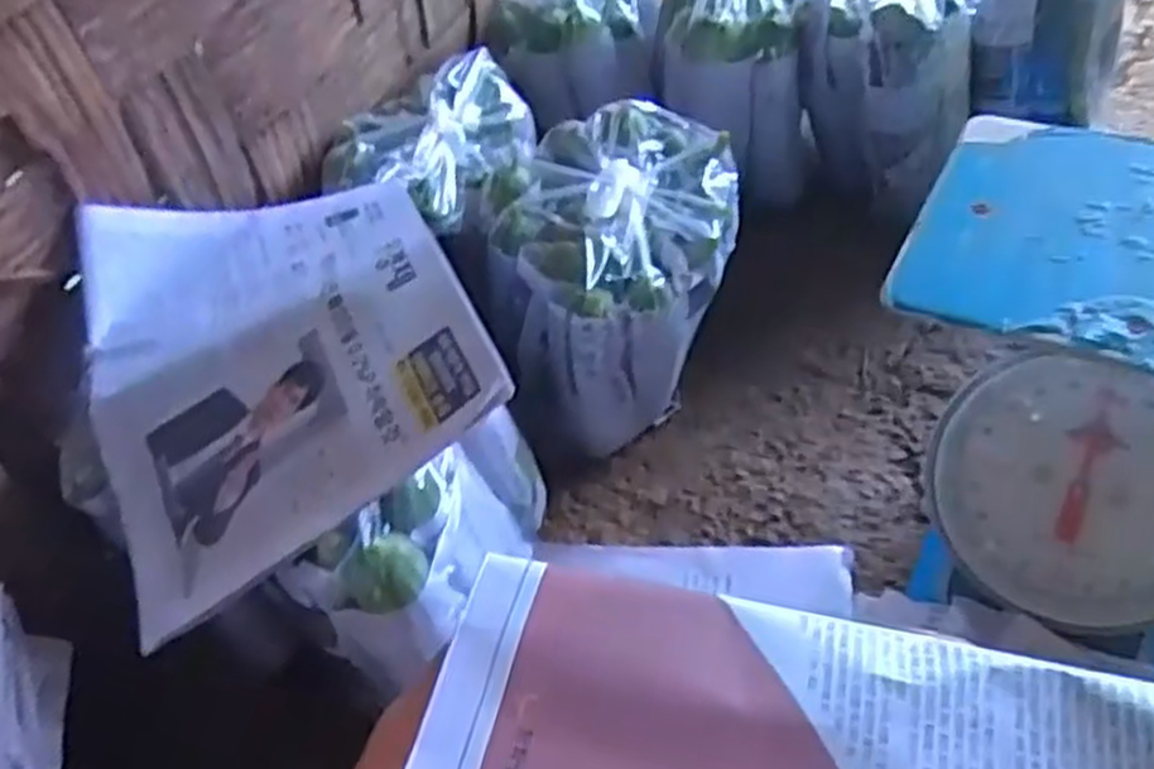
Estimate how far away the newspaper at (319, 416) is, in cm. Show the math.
Endpoints: (149, 209), (149, 653)
Real span ≈ 32.0 cm
Span in pixels = 653 - 209 = 444 px
Focal length ≈ 960 px
Distance = focal length * real span / span in pixels = 960 * 32.0 / 444 = 69.2 cm
